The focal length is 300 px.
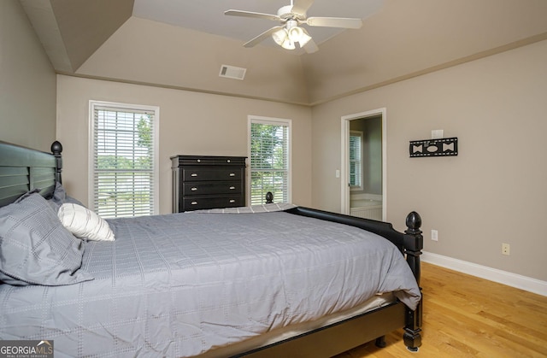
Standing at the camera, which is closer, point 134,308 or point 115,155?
point 134,308

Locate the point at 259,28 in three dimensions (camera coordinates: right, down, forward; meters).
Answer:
(-0.18, -1.91, 3.81)

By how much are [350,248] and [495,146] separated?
2.54 metres

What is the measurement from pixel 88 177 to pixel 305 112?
3.79 m

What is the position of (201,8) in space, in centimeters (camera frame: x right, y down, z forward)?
(-81, -191, 334)

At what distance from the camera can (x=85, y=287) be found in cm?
111

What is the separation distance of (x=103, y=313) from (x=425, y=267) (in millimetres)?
3634

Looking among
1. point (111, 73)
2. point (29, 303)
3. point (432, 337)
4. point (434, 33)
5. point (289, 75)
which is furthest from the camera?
point (289, 75)

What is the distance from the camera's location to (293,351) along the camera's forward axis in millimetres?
1504

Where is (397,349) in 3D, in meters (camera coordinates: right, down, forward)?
(0.81, 1.12, 1.96)

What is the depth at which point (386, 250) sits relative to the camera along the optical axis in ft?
6.02

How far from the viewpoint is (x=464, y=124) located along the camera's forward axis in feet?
11.3

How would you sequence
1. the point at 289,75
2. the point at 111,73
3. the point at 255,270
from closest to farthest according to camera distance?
the point at 255,270 < the point at 111,73 < the point at 289,75

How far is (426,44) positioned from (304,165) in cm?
292

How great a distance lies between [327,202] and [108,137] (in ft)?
12.1

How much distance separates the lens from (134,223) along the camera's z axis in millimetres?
2492

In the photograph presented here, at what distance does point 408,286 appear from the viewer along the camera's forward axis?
70.9 inches

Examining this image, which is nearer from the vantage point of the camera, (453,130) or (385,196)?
(453,130)

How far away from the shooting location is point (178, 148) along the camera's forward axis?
4574mm

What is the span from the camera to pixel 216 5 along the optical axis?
3289 mm

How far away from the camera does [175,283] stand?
1.24 m

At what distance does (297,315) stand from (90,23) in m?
3.32
